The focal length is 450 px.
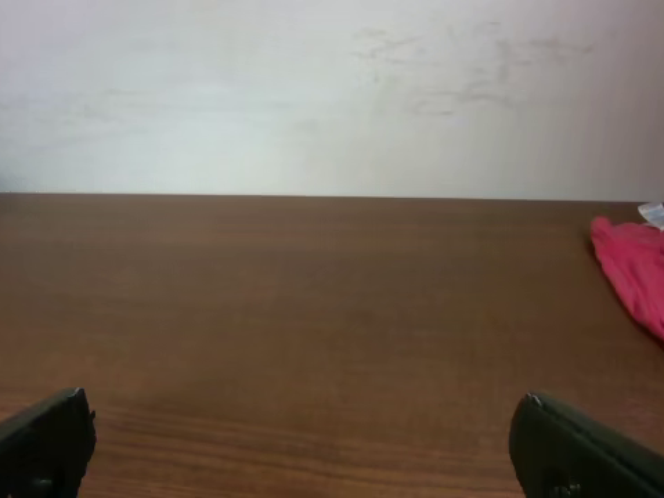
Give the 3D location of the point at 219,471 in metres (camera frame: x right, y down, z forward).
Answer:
(-0.068, 0.134, 0.267)

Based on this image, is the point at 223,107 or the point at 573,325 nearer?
the point at 573,325

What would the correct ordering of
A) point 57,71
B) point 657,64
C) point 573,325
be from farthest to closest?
point 57,71, point 657,64, point 573,325

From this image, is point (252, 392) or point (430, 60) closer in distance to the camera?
point (252, 392)

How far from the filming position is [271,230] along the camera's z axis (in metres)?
0.54

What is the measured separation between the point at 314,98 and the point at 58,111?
358 mm

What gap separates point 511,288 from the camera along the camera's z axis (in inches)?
17.08

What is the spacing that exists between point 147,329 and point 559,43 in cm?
52.8

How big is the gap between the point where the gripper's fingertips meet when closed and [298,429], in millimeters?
216

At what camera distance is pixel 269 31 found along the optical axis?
1.728 ft

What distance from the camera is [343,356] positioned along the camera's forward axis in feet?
1.16

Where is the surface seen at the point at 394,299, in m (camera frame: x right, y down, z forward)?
(0.057, 0.046, 0.419)

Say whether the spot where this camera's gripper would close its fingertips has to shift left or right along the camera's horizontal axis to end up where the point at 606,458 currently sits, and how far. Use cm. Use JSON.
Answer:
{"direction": "right", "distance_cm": 4.8}

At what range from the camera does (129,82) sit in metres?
0.57

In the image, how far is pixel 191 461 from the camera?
0.892ft

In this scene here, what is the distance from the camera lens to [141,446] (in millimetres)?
280

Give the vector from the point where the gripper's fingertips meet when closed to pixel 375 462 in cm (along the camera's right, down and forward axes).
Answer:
(3.3, 9.5, 17.9)

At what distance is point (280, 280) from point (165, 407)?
0.17m

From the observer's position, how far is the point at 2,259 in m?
0.49

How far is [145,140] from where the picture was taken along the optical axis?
607mm

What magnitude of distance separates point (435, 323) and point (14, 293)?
0.41m

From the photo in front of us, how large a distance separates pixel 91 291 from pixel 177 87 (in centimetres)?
28.9

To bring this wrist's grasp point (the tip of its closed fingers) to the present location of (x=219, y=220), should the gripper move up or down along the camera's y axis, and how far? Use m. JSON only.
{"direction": "up", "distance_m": 0.071}

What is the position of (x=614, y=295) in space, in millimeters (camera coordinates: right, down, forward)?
(257, 42, 425)

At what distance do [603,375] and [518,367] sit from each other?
0.06 metres

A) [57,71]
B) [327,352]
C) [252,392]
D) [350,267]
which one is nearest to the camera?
[252,392]
